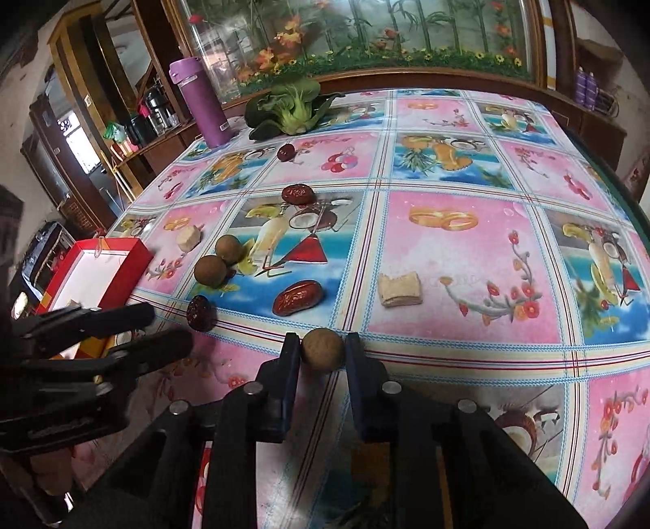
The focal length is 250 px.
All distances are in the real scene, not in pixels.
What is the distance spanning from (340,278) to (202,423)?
0.118 meters

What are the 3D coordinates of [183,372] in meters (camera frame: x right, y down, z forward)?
(-0.092, 0.065, 0.140)

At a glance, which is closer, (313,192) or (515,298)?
(515,298)

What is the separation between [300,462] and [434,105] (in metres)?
0.481

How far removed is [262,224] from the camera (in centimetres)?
21.5

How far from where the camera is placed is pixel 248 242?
205mm

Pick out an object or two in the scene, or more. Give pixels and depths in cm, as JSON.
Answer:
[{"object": "tablecloth", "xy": [447, 252], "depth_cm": 15.0}, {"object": "round brown fruit", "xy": [322, 349], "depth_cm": 11.2}]

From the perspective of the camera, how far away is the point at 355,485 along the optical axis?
0.083 m

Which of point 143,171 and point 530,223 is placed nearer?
point 530,223

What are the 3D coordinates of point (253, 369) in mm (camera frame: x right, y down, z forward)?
(-39, 54, 133)

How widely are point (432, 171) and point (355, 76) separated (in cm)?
103.8

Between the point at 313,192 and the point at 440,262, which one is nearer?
the point at 440,262

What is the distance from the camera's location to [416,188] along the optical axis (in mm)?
197

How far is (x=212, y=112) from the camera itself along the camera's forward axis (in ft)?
1.287

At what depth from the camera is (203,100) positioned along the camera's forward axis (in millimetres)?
365

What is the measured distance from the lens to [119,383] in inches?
2.82

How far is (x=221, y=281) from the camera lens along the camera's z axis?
0.575 feet

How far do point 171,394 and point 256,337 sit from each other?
74 mm
